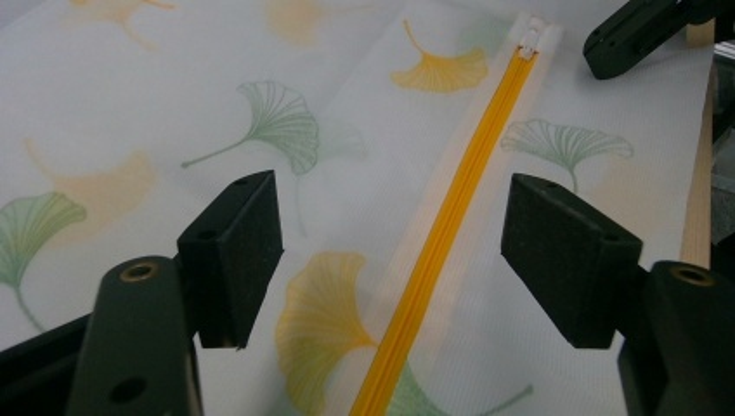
Question: i need the depth for the zipper at pixel (x=451, y=215)
In millimetres, please. Reply in plain English.
Answer: That's 159mm.

Question: Let me know the depth of pixel (x=413, y=297). In millimetres, please. Reply in plain English.
Answer: Approximately 141mm.

Question: Pixel (x=184, y=108) is how far from the camera, in millimetres? Reply in plain English.
Answer: The depth is 174mm.

Question: What depth does the camera see pixel (x=392, y=290) at, in millimetres? Reply in plain English.
Answer: It's roughly 142mm from the lens.

Question: Could you estimate how far pixel (x=597, y=255) is from the camera, in millimetres? Reply in plain English.
Answer: Around 74mm.

Question: Checking: how far is pixel (x=363, y=103) from my camera right now, in millimetres? Reply in plain English.
Answer: 184mm.

Question: Any idea how far pixel (x=413, y=297) is from the zipper at pixel (x=451, y=215), in millimetres? Reply in plain English.
Answer: Close to 40mm.

Question: Need the camera-distance difference: pixel (x=382, y=66) minus pixel (x=377, y=186). In millimetres, please. Reply in plain English.
Answer: Close to 34mm.

